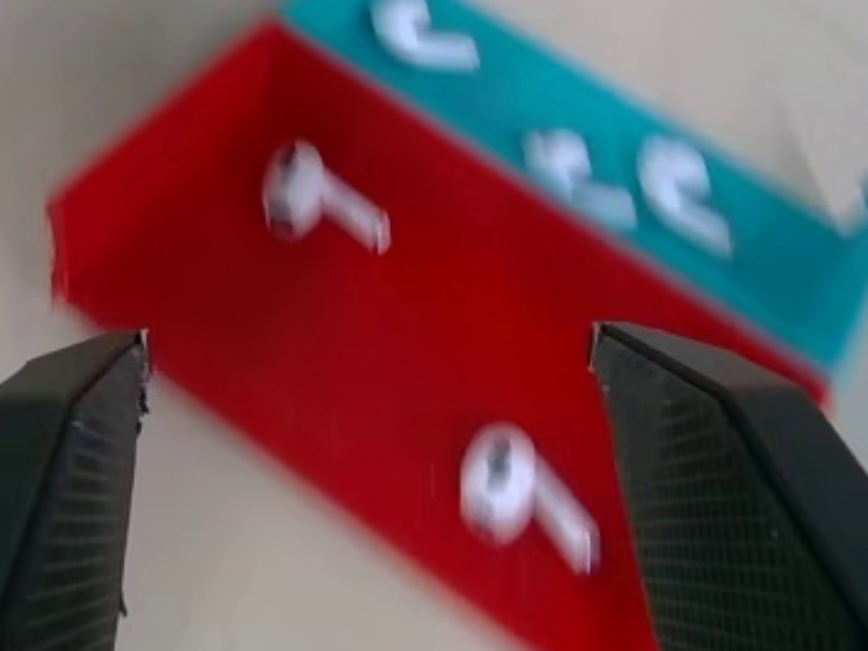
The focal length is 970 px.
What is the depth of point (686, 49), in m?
0.316
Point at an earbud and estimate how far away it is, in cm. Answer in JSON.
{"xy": [303, 191], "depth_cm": 24.7}
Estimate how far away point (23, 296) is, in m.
0.226
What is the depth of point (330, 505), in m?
0.211
